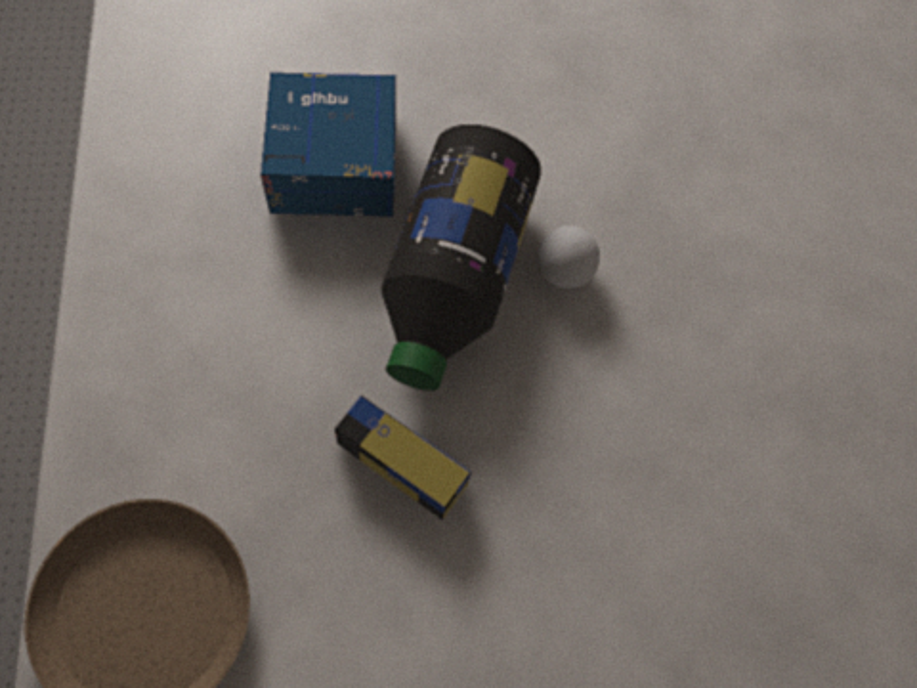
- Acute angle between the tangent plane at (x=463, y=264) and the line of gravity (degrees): 74 deg
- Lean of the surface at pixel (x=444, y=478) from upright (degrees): 90 deg
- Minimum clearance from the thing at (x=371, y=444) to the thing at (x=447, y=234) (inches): 0.7 inches
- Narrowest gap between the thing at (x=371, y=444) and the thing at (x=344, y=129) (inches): 4.8 inches
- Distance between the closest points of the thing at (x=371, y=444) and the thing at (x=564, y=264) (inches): 4.8 inches
